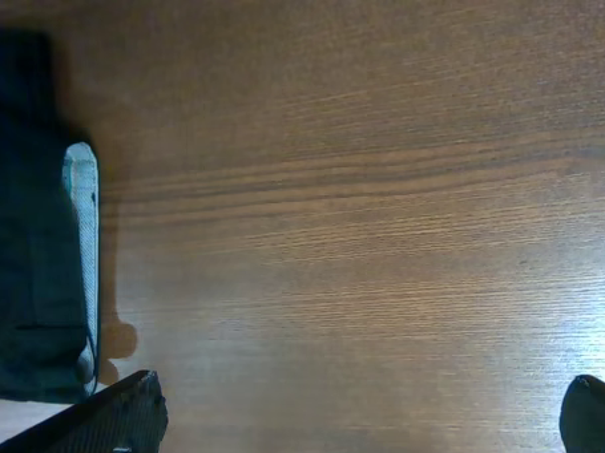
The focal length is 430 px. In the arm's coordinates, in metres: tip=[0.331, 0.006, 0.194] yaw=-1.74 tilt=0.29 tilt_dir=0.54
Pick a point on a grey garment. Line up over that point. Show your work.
Grey garment: at (79, 164)
Spot straight below the gripper: (424, 228)
Offset right in the picture ≈ -0.261 m
Offset up in the picture ≈ 0.041 m
Picture right, in the arm's axes = (cos(yaw), sin(yaw)) = (cos(-1.74), sin(-1.74)) = (-0.168, -0.986)
Picture up, in the arm's axes = (-sin(yaw), cos(yaw)) = (0.986, -0.168)
Move = offset right × picture right + offset up × picture up = -0.261 × (-0.168, -0.986) + 0.041 × (0.986, -0.168) = (0.084, 0.250) m
Target = tip + move = (0.331, 0.006) + (0.084, 0.250) = (0.415, 0.256) m
Length of the move = √(0.084² + 0.250²) = 0.264 m
Already lined up (within 0.02 m)? 0.264 ≥ 0.02, so no
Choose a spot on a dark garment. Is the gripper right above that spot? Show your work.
Dark garment: at (13, 314)
Spot straight below the gripper: (424, 228)
Offset right in the picture ≈ -0.327 m
Offset up in the picture ≈ -0.079 m
Picture right, in the arm's axes = (cos(yaw), sin(yaw)) = (cos(-1.74), sin(-1.74)) = (-0.168, -0.986)
Picture up, in the arm's axes = (-sin(yaw), cos(yaw)) = (0.986, -0.168)
Move = offset right × picture right + offset up × picture up = -0.327 × (-0.168, -0.986) + (-0.079) × (0.986, -0.168) = (-0.023, 0.336) m
Target = tip + move = (0.331, 0.006) + (-0.023, 0.336) = (0.308, 0.342) m
Length of the move = √((-0.023)² + 0.336²) = 0.337 m
Lined up (within 0.02 m)? 0.337 ≥ 0.02, so no
